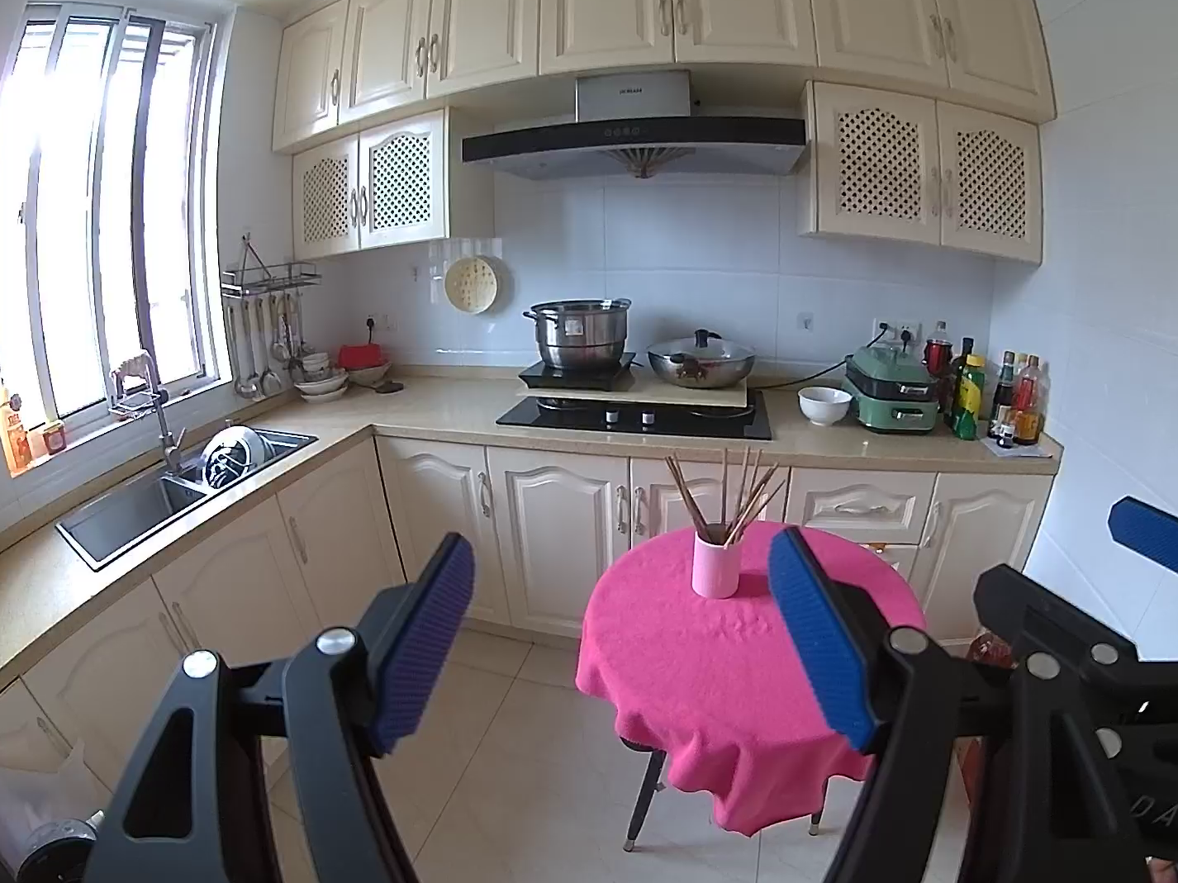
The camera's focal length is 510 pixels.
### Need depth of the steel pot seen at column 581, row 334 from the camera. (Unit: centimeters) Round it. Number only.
140

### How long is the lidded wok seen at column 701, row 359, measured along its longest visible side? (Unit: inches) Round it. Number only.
12

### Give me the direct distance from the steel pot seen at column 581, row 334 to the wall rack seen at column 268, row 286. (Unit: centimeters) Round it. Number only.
119

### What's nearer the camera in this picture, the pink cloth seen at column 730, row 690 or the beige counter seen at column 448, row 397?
pink cloth

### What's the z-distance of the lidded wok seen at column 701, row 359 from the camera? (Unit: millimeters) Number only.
1318

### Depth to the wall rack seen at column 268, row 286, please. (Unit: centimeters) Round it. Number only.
148

